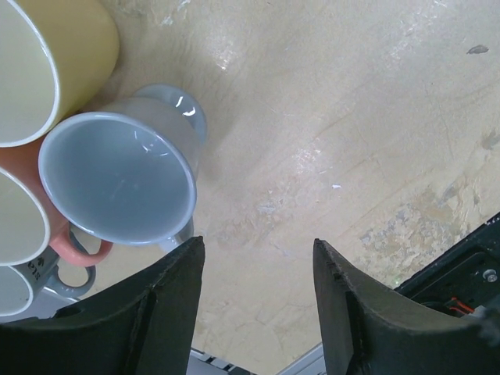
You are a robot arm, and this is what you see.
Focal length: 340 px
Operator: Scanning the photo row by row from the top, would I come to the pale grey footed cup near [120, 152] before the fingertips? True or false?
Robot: true
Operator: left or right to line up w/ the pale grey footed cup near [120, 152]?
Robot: left
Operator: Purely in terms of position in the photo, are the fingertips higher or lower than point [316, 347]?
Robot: higher
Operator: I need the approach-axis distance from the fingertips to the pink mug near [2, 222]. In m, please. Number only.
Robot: 0.048
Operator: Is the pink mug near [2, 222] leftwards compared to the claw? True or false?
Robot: true
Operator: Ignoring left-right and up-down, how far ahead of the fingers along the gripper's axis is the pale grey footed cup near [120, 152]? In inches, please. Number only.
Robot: 3.2
